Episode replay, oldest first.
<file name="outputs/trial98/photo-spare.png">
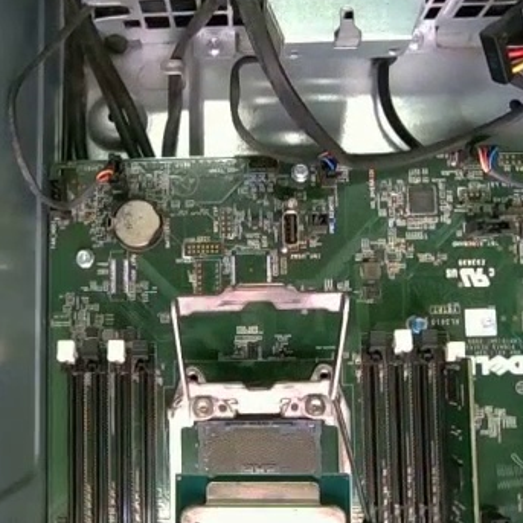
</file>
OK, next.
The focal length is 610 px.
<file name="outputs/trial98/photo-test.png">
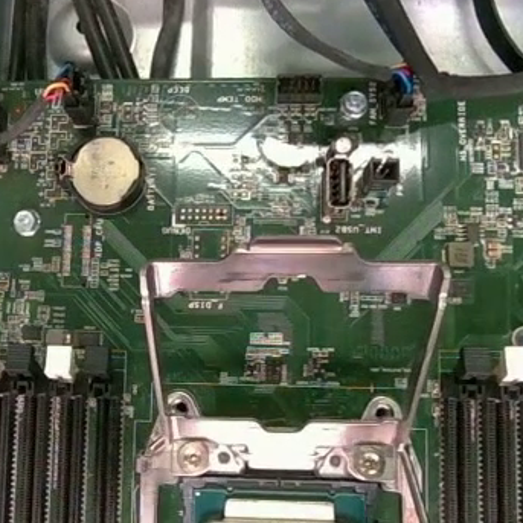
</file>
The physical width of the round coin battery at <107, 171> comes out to 2.2 cm.
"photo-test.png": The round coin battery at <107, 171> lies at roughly 17.2 cm from the camera.
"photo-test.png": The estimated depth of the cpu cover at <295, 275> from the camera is 16.9 cm.
